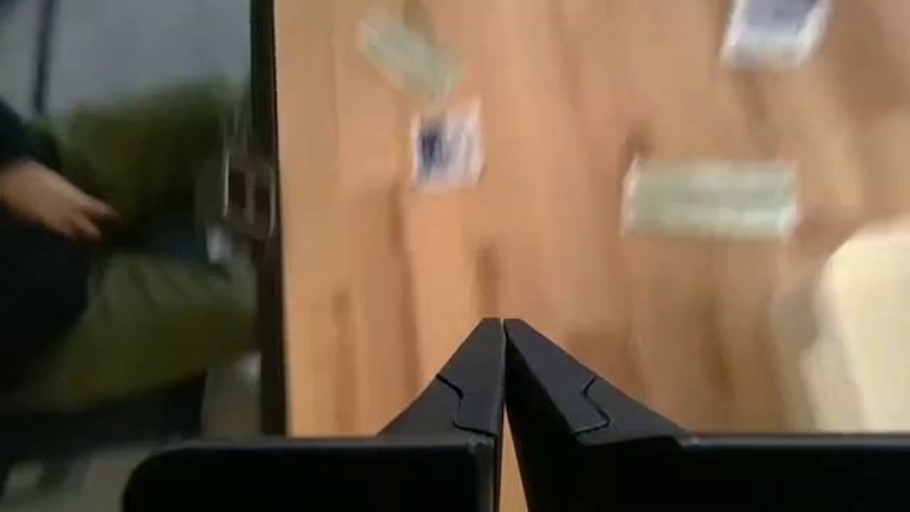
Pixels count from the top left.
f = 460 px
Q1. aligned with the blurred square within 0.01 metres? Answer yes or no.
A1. no

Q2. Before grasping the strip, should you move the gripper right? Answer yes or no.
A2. yes

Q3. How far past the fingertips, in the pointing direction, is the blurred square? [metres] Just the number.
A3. 0.226

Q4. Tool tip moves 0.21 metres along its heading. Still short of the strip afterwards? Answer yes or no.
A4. no

